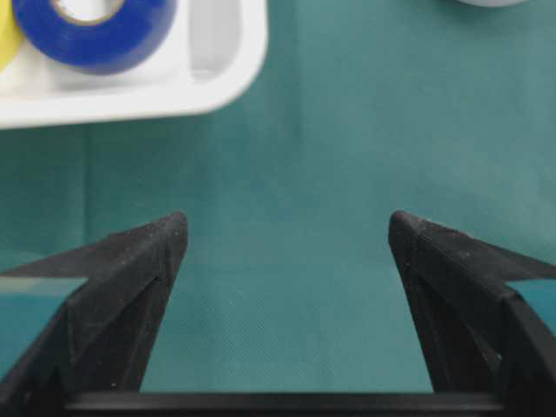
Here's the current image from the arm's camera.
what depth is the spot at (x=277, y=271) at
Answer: About 26.6 centimetres.
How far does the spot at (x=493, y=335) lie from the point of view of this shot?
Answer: About 9.9 centimetres from the camera.
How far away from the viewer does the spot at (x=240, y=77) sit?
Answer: Approximately 22.8 centimetres.
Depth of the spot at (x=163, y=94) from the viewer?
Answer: Close to 23.1 centimetres.
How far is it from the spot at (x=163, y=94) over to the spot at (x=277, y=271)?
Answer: Around 9.7 centimetres, point to point.
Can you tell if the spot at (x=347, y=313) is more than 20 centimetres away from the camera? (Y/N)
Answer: Y
